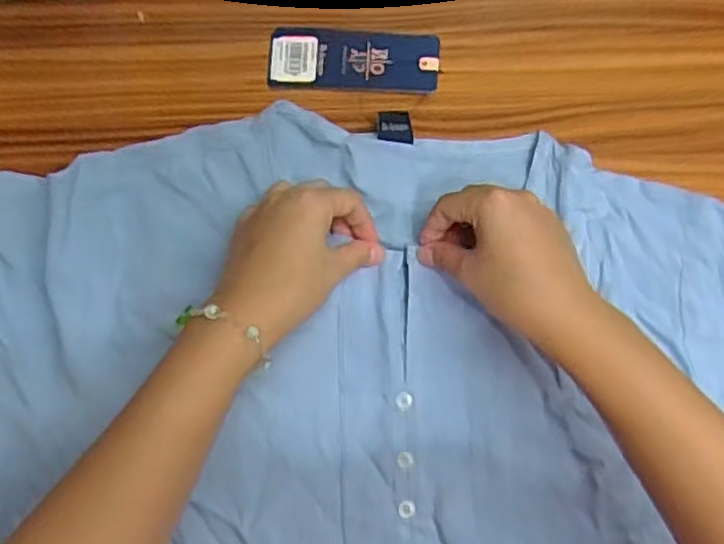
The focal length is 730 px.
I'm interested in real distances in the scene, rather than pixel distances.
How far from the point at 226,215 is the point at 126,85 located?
0.618 feet

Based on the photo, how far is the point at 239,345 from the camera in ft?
1.217

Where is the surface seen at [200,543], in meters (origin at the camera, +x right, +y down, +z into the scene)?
(-0.097, 0.164, 0.439)

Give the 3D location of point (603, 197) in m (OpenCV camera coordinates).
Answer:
(0.165, -0.051, 0.496)

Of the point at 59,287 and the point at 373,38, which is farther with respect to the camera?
the point at 373,38

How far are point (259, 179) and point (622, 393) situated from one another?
271mm

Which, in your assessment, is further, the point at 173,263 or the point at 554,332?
the point at 173,263

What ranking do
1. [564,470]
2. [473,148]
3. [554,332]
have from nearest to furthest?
[554,332] → [564,470] → [473,148]

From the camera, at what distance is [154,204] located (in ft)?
1.595

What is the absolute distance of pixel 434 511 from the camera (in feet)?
1.460

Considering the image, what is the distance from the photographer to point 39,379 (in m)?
0.461

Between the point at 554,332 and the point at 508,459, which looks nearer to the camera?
the point at 554,332

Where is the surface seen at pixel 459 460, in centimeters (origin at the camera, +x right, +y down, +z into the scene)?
(6.1, 11.7, 45.2)

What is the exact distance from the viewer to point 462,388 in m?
0.459

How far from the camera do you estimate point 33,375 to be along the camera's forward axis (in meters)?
0.461

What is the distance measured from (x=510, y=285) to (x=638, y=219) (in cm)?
15.1

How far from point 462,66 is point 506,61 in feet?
0.107

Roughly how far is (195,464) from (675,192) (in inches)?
14.05

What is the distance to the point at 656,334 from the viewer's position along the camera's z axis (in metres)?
0.471

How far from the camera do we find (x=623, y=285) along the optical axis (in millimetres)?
479

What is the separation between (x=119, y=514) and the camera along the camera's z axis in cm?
31.8

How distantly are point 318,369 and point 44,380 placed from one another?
17.4cm

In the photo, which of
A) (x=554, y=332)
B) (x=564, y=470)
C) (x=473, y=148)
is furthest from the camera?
(x=473, y=148)
